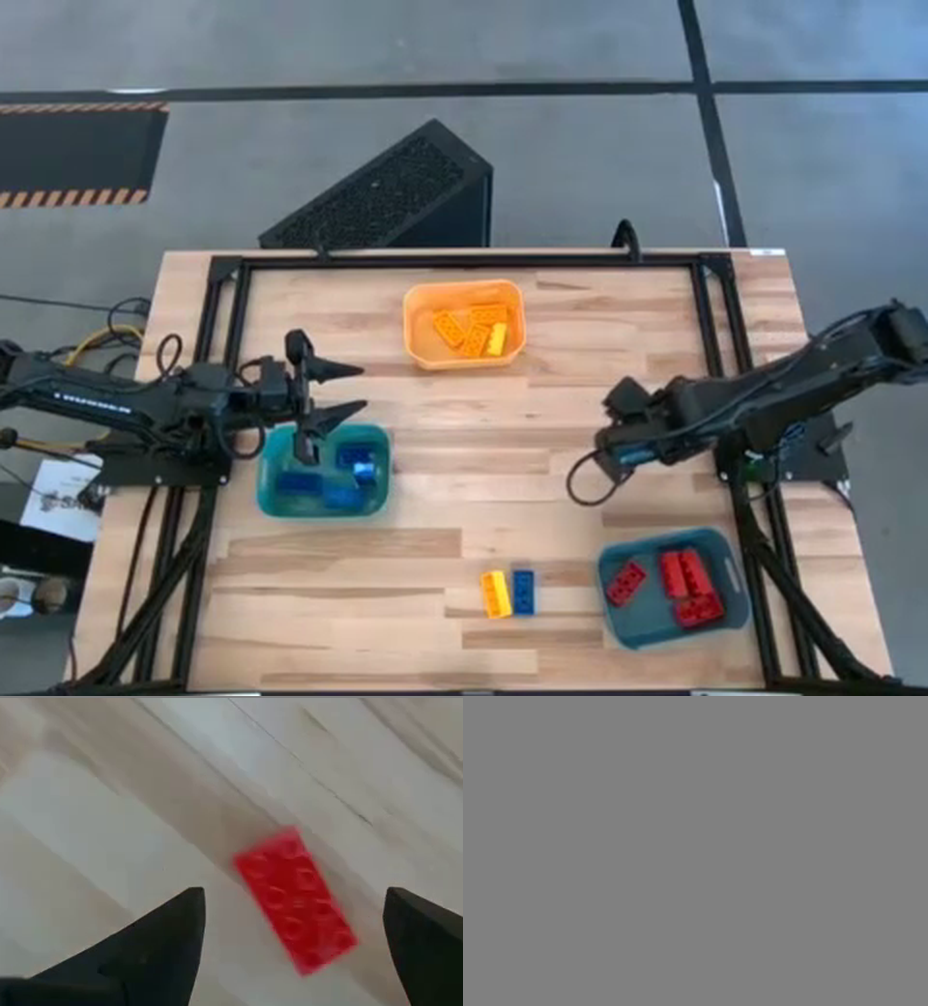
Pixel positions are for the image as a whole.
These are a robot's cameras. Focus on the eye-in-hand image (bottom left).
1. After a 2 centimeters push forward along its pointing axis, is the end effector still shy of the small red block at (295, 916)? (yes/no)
yes
